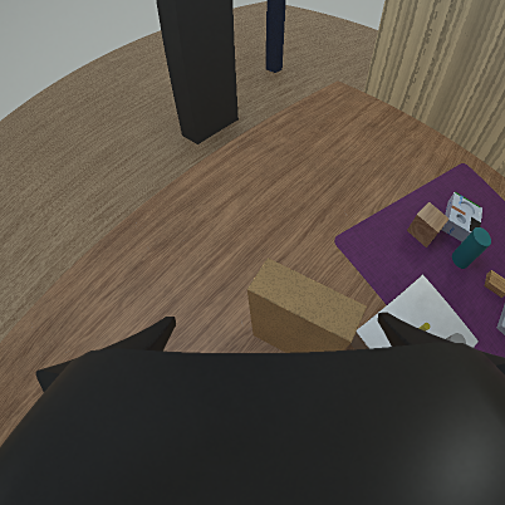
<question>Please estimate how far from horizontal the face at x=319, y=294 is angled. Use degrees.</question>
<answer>0°.</answer>
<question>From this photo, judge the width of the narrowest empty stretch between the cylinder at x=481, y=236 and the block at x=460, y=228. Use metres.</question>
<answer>0.024 meters.</answer>
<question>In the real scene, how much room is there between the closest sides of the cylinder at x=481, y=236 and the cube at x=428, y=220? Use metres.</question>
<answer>0.042 meters.</answer>
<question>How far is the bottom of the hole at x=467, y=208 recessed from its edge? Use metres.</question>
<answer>0.006 meters.</answer>
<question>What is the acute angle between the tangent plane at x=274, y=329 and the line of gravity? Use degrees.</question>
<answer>0°.</answer>
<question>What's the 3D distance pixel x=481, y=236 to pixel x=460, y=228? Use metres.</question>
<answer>0.068 meters.</answer>
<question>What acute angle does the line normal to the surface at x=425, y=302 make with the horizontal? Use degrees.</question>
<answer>90°.</answer>
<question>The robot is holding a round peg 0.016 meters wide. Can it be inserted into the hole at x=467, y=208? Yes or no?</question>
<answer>Yes.</answer>
